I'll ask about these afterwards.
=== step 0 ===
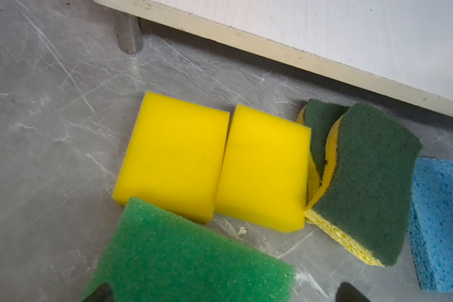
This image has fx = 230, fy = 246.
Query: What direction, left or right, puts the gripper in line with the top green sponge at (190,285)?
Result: left
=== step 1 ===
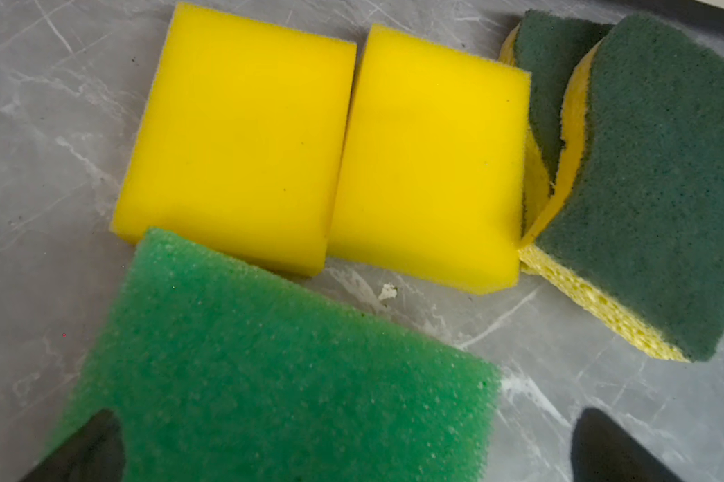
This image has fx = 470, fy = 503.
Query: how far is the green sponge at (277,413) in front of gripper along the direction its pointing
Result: 2.5 cm
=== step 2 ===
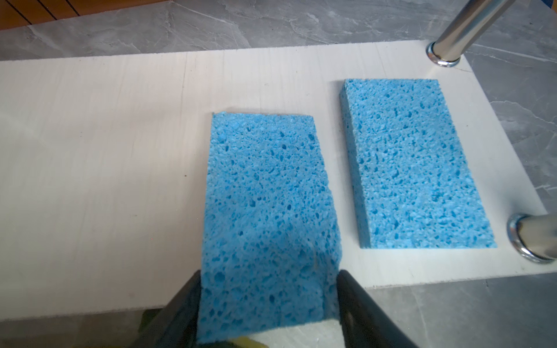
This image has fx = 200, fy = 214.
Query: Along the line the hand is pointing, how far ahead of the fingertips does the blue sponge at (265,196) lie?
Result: 2.7 cm
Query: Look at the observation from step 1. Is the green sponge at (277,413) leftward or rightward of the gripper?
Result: left
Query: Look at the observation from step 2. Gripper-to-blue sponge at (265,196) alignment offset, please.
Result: left by 0.2 cm; up by 2.9 cm
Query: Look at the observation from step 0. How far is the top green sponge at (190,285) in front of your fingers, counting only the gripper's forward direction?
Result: 2.9 cm
